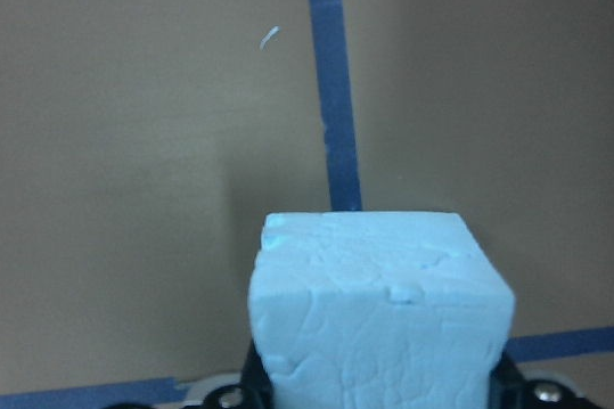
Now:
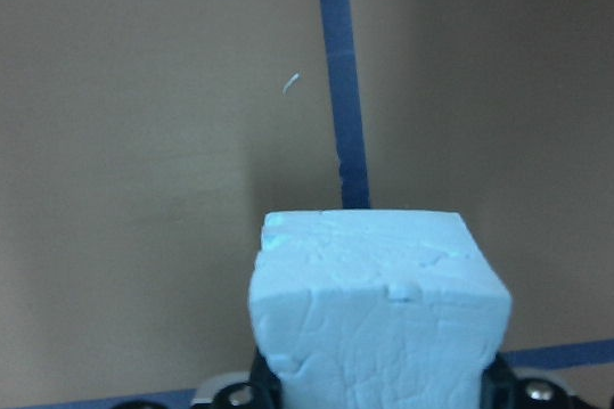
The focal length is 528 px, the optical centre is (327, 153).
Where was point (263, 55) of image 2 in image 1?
[237, 5]
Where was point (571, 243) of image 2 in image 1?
[581, 220]
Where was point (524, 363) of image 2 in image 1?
[529, 355]
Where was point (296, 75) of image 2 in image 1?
[275, 29]
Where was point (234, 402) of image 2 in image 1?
on the gripper
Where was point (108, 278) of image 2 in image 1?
[66, 258]
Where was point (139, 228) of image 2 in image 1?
[99, 202]
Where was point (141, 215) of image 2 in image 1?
[101, 188]
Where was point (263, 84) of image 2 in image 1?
[238, 39]
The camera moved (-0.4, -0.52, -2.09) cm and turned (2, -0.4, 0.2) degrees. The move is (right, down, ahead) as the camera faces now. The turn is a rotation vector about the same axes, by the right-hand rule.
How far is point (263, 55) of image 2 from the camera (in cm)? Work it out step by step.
Same point in image 1: (237, 5)
Lens distortion: small
Without the rotation = (237, 5) rotated by (-2, 0.4, -0.2) degrees = (241, 25)
Shift in y = 25 - 55 = -30 px
Pixels from centre = 25 - 153 = -128 px
Depth = (focal length * move down - pixels from centre * move ahead) / shift = (528 * (-0.52) - (-128) * (-2.09)) / (-30) = (-274.56 - 267.52) / (-30) = -542.08 / (-30) = 18.1 cm
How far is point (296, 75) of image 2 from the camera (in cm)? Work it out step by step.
Same point in image 1: (275, 29)
Lens distortion: small
Without the rotation = (275, 29) rotated by (-2, 0.4, -0.2) degrees = (279, 49)
Shift in y = 49 - 75 = -26 px
Pixels from centre = 49 - 153 = -104 px
Depth = (focal length * move down - pixels from centre * move ahead) / shift = (528 * (-0.52) - (-104) * (-2.09)) / (-26) = (-274.56 - 217.36) / (-26) = -491.92 / (-26) = 18.9 cm
